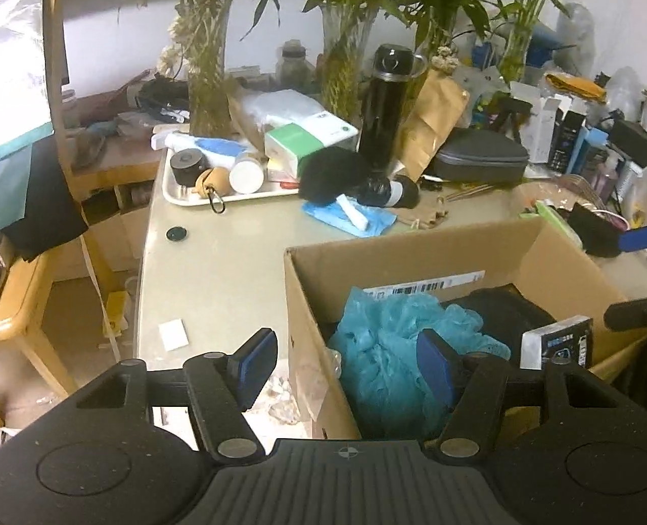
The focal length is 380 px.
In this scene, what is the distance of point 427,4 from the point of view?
0.61 m

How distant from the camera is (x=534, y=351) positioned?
242 millimetres

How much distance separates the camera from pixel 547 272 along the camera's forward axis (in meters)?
0.33

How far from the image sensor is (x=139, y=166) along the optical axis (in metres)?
0.83

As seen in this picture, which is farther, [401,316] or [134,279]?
[134,279]

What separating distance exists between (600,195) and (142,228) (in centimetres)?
114.5

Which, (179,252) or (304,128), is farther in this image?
(304,128)

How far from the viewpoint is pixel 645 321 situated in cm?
15.6

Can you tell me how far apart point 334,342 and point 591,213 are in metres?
0.58

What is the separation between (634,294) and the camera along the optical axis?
1.613ft

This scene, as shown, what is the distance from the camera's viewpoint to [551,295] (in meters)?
0.32

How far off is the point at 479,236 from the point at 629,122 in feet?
2.54

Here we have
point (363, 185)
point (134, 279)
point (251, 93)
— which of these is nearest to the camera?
point (363, 185)

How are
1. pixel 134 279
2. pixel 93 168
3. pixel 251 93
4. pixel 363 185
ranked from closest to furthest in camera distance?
1. pixel 363 185
2. pixel 251 93
3. pixel 93 168
4. pixel 134 279

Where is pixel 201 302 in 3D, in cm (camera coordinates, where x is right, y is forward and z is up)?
(-14.9, 44.0, -4.9)

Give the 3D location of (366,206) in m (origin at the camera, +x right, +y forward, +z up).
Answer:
(0.067, 0.579, 0.088)

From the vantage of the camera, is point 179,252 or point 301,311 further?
point 179,252

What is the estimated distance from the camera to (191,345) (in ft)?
1.29

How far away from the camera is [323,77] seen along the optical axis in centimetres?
67.0

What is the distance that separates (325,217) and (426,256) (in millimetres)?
275

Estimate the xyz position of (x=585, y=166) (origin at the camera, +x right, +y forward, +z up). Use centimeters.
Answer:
(57.6, 66.0, 20.9)

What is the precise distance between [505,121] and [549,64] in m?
0.42

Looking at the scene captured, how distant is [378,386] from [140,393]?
161mm
